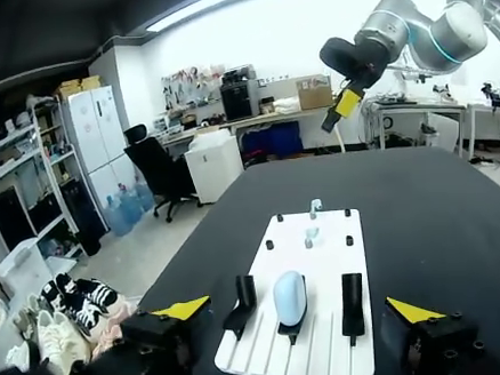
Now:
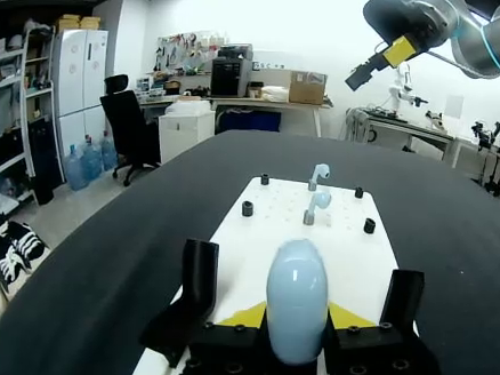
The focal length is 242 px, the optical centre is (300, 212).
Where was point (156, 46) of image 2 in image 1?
[162, 86]
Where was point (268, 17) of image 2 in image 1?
[259, 34]
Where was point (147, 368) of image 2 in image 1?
[225, 343]
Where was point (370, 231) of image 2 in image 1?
[350, 244]
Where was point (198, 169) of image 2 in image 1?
[232, 216]
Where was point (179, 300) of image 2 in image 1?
[238, 306]
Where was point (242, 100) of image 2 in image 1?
[258, 118]
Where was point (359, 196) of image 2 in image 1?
[348, 215]
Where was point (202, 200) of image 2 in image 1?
[241, 242]
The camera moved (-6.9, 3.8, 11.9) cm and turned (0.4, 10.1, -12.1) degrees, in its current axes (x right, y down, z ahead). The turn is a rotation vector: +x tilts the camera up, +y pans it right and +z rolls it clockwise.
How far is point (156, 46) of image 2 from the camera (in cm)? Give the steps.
Same point in image 1: (162, 86)
Lens distortion: too large to triangulate
Estimated depth ≈ 242.9 cm
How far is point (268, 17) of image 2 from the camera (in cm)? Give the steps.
Same point in image 1: (259, 34)
Lens distortion: too large to triangulate
Estimated depth ≈ 230.1 cm
